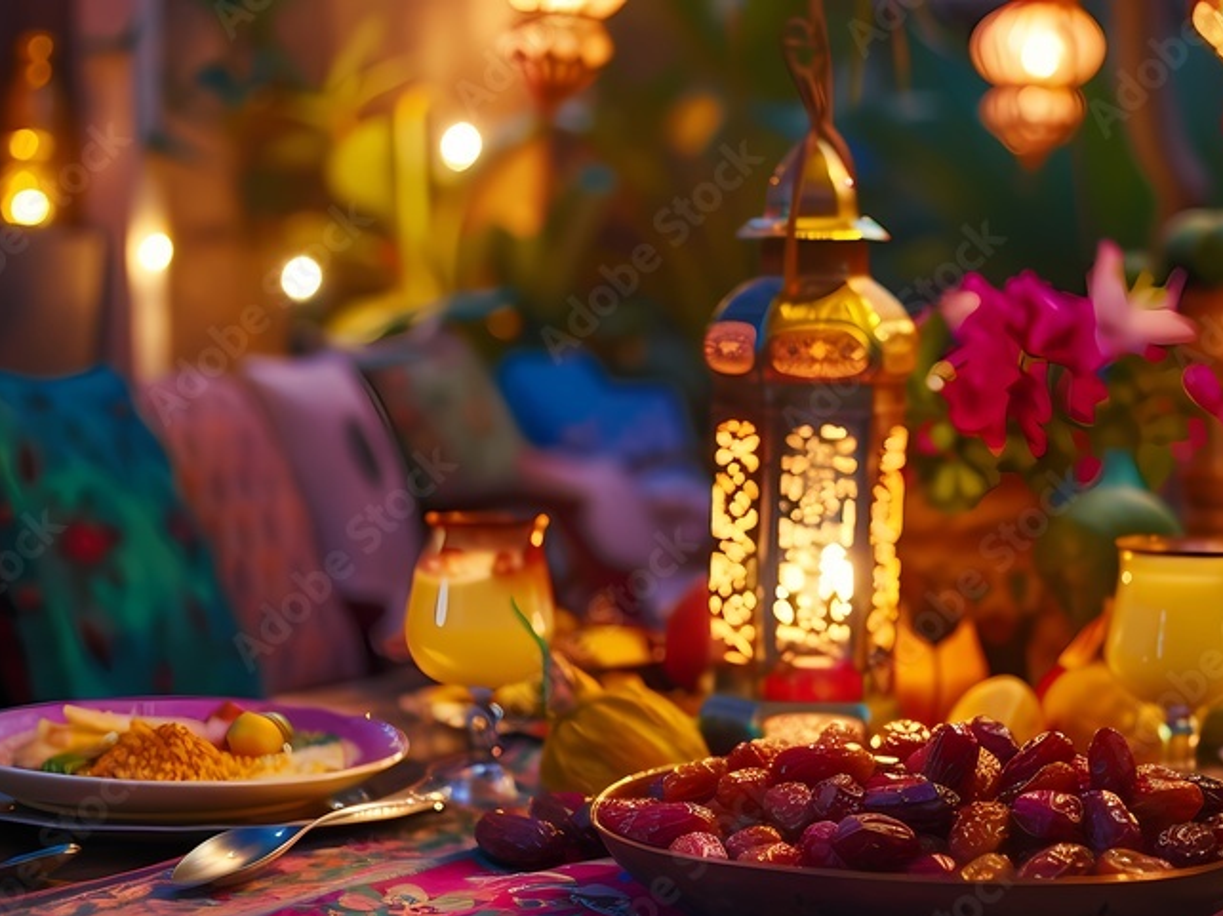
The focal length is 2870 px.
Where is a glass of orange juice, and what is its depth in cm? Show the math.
Position in the image: (482, 625)
Endpoints: (479, 804), (482, 515)
Span in the image = √((482 − 479)² + (804 − 515)²) = 289 px
Real span ≈ 17.5 cm
Distance from the camera = focal length × real span / span in the image = 2870 × 17.5 / 289 = 173.8 cm
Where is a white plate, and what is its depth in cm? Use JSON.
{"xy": [166, 796], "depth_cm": 153.2}
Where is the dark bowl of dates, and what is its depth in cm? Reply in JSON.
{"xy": [940, 894], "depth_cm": 131.3}
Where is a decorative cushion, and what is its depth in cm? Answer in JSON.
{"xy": [84, 539], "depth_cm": 219.3}
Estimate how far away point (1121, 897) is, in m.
1.32
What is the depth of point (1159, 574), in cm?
173.6
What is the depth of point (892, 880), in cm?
131.3
